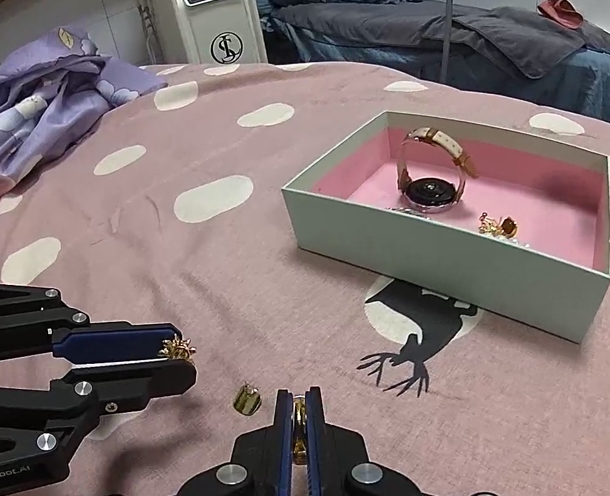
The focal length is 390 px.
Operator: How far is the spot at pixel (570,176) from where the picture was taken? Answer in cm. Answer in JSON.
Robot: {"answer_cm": 24.5}
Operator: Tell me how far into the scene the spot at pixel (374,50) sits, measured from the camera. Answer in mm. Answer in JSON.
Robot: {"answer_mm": 1122}
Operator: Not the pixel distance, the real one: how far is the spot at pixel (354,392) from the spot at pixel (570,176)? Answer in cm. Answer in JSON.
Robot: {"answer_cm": 23.6}
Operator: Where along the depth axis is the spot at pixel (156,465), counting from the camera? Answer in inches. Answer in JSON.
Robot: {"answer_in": 5.8}
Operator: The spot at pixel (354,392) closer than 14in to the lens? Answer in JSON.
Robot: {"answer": true}
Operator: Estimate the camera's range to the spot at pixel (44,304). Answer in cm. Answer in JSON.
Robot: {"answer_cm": 15.5}
